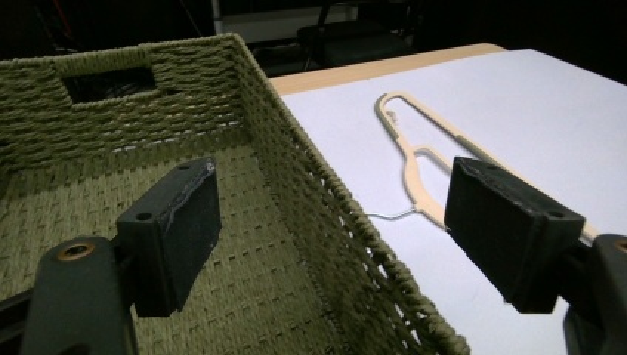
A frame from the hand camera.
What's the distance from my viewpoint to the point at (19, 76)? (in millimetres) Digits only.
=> 290
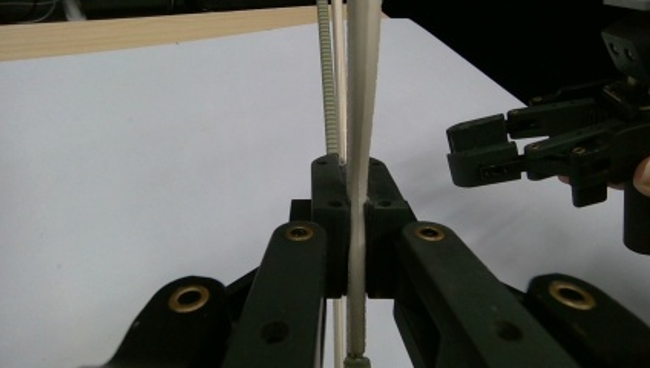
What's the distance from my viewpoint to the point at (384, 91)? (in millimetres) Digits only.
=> 410
